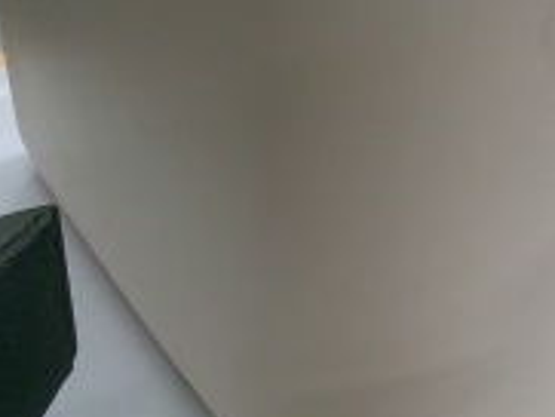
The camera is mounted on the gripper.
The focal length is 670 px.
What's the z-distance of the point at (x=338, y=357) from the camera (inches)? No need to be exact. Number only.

5

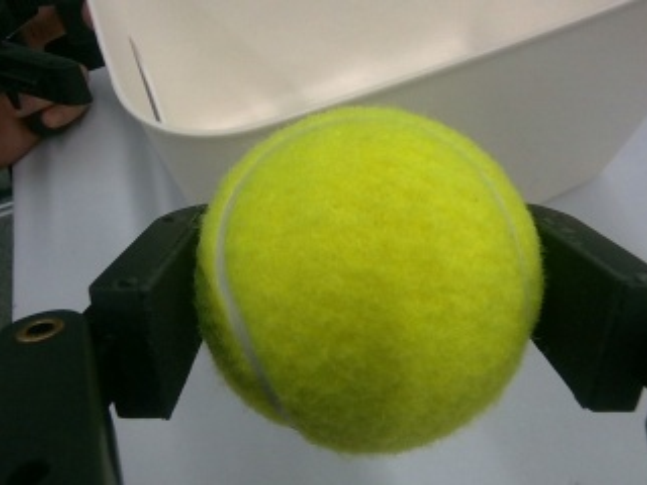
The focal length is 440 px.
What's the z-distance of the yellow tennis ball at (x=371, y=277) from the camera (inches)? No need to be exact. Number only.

3

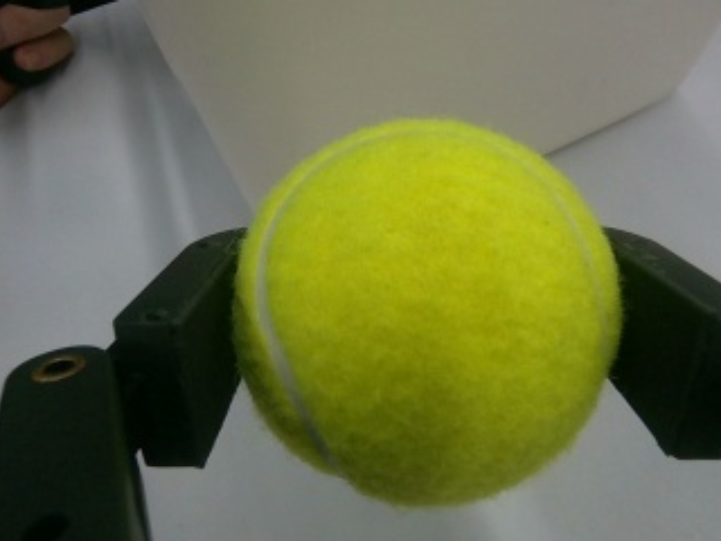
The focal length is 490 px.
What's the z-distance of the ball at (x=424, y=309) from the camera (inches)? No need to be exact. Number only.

3

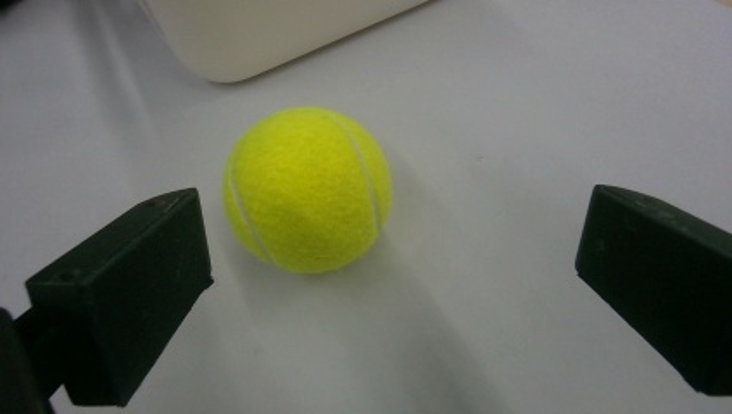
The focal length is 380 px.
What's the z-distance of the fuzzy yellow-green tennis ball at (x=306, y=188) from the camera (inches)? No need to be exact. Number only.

5

